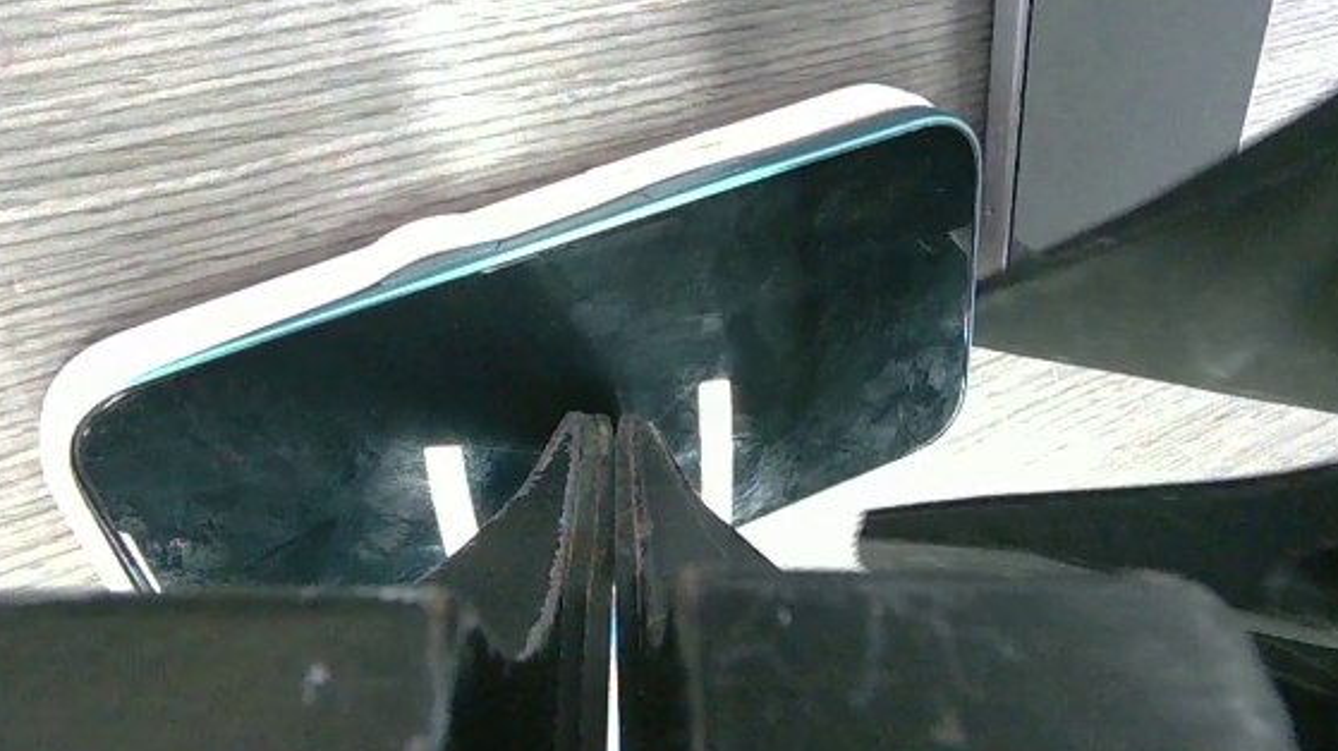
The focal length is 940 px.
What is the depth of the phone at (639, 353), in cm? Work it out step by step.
Physical span: about 14.9 cm
Edges: (75, 528), (976, 249)
Apparent span = sqrt((976 - 75)^2 + (528 - 249)^2) = 943 px
Depth = focal length * physical span / apparent span = 940 * 14.9 / 943 = 14.9 cm
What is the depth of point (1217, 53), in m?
0.195
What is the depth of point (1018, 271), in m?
0.173
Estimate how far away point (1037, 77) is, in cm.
17.5
